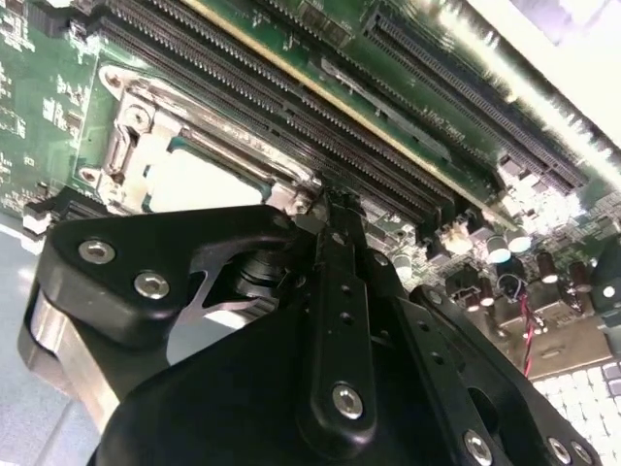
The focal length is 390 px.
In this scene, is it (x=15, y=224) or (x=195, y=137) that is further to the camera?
(x=15, y=224)

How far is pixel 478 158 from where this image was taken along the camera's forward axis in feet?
0.442

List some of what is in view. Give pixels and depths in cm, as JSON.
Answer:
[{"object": "cpu cover", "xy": [147, 131], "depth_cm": 14.0}]

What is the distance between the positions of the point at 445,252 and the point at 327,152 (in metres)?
0.059

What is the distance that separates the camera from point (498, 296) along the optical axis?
189 millimetres

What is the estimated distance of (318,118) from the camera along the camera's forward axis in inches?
5.04

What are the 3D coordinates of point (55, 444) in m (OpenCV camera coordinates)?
(-0.111, 0.093, 0.167)

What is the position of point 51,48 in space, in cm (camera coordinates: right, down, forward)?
(-8.6, -6.1, 12.7)

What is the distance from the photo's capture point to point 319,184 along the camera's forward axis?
0.152 metres

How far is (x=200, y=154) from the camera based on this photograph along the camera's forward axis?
0.471ft

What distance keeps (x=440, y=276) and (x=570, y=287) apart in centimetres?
5.4

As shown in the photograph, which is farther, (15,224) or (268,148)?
(15,224)

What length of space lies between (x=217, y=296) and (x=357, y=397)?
0.171ft

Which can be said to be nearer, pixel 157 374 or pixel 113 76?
pixel 157 374

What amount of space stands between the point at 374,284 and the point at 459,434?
0.162ft

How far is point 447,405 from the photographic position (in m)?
0.068

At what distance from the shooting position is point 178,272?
77 millimetres

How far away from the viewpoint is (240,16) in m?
0.087
